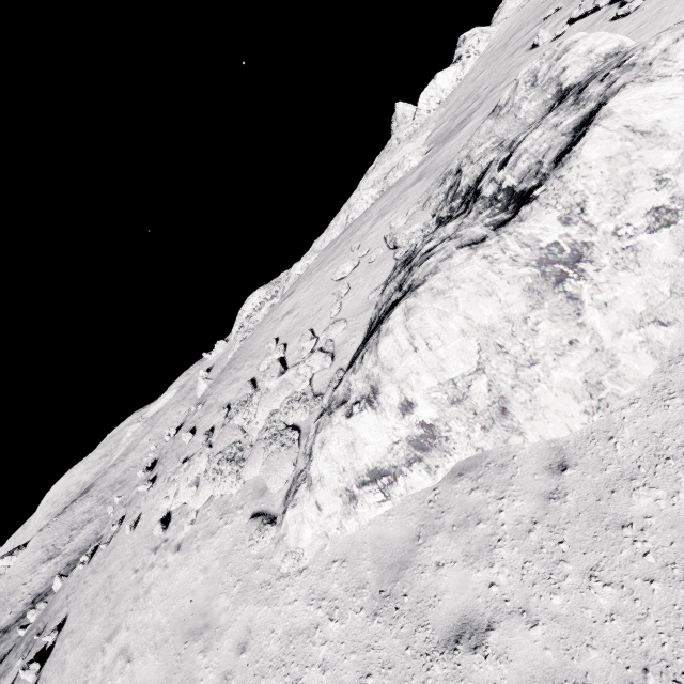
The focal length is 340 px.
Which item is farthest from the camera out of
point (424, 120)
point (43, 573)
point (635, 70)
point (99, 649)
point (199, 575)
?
point (43, 573)

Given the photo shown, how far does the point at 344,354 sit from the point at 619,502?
22.3 ft

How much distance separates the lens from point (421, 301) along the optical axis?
5.66 m

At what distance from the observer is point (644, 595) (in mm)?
3238

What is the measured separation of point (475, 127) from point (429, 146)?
11.9 ft

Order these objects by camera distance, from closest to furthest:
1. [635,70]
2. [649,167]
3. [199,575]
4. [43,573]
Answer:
[649,167]
[635,70]
[199,575]
[43,573]

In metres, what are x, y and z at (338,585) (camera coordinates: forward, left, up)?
(5.35, 0.06, -3.80)

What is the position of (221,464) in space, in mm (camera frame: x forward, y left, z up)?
(9523, 3348, -3408)

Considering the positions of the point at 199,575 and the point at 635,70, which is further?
the point at 199,575

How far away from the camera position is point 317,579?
222 inches

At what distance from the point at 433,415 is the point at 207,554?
6.47 m

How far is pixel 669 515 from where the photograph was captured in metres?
3.51

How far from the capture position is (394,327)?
19.5ft

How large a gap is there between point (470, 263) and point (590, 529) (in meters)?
3.78

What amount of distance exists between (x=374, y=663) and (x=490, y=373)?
4096mm

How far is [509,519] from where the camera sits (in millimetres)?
4422

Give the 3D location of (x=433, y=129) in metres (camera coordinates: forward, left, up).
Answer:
(19.70, -5.26, 12.22)

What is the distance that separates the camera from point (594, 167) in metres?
4.79

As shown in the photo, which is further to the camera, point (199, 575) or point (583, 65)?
point (583, 65)

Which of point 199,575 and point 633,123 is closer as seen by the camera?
point 633,123

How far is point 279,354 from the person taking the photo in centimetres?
1248

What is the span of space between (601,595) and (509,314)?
10.9 feet

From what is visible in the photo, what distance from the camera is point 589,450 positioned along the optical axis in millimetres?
4355
